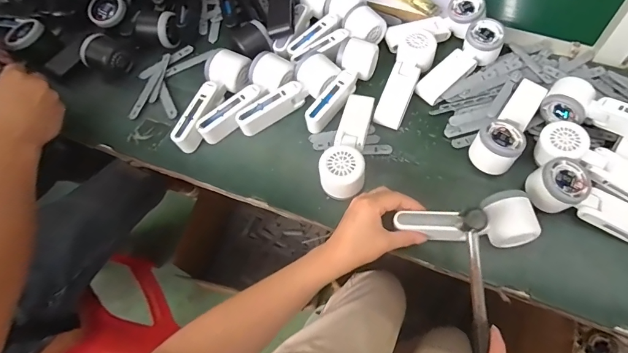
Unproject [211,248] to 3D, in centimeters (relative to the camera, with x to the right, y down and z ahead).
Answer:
(-29.1, 20.4, 118.3)

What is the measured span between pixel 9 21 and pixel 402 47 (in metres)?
0.650

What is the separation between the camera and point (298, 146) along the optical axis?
1.881 ft

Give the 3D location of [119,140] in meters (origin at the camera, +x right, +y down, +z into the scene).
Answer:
(-0.286, -0.056, 0.607)

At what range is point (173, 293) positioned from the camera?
1192 mm

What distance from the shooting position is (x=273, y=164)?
565 millimetres

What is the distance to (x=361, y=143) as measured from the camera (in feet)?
1.718

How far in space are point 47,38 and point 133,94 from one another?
19.7 cm

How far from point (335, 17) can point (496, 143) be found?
0.334 meters

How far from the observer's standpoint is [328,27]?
627 millimetres

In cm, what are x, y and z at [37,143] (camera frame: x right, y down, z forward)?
(-34.0, -4.4, 51.7)

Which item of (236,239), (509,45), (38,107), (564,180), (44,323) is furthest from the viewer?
(236,239)

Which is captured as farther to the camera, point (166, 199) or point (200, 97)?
point (166, 199)

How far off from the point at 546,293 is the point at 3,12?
36.55 inches

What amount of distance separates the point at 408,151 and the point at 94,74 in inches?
19.87

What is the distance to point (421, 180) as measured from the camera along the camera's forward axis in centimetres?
52.9

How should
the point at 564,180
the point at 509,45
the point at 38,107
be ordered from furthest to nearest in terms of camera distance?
the point at 509,45, the point at 38,107, the point at 564,180

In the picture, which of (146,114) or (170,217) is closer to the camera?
(146,114)

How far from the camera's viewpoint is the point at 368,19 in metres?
0.612

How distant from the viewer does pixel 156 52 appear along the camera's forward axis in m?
0.662

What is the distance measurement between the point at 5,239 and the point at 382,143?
46.7 centimetres

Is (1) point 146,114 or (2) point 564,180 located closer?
(2) point 564,180

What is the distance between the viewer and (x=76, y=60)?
64.8cm
